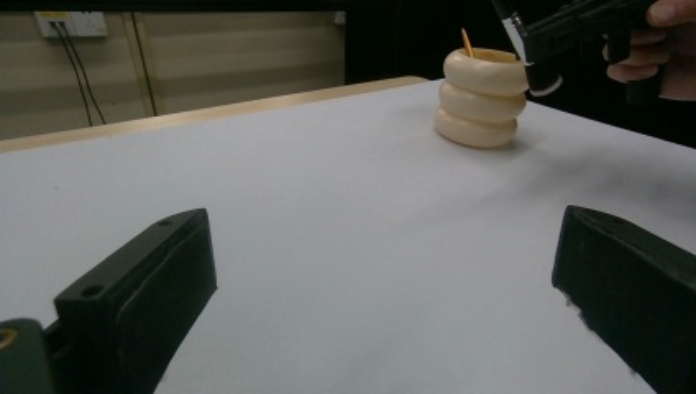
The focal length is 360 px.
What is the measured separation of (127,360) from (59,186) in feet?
1.051

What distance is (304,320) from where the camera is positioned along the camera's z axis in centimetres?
20.5

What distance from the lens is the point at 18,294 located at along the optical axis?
206 millimetres

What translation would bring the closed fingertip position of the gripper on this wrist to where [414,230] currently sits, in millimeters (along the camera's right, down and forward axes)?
(43, 19, 170)

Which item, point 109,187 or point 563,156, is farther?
point 563,156

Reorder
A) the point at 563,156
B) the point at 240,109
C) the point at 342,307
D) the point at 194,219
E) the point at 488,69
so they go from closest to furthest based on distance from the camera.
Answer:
the point at 194,219 < the point at 342,307 < the point at 488,69 < the point at 563,156 < the point at 240,109

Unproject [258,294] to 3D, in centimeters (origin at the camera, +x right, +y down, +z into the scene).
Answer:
(-5.5, 6.0, 21.8)

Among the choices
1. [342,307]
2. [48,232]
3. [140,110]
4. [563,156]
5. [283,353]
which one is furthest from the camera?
[140,110]

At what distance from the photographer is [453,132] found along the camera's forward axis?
0.428 m

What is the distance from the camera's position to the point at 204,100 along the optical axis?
1.517m

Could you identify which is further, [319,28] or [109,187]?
[319,28]

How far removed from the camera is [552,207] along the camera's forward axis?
327 mm

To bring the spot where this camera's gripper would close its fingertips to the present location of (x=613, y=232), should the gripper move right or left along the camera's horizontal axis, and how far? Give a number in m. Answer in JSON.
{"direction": "right", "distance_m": 0.051}

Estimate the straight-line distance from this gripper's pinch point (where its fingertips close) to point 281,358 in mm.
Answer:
114

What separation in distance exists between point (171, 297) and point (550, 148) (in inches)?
18.96

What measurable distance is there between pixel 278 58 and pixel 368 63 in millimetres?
435

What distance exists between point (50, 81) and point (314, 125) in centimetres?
118.8

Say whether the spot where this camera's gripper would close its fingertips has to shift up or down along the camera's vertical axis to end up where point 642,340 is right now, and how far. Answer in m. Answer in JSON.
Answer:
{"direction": "down", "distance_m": 0.022}

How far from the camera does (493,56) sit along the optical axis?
0.440 meters

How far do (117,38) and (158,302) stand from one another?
4.906 feet

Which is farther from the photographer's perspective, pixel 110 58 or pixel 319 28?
pixel 319 28

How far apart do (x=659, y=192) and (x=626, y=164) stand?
64 mm

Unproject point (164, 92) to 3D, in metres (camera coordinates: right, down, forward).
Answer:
(-0.726, -0.414, 1.403)

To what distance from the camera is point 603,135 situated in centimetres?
49.9

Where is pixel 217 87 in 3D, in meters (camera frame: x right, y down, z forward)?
(-0.561, -0.470, 1.525)

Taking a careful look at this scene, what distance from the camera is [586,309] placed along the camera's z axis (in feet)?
0.284

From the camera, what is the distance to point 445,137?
1.450 feet
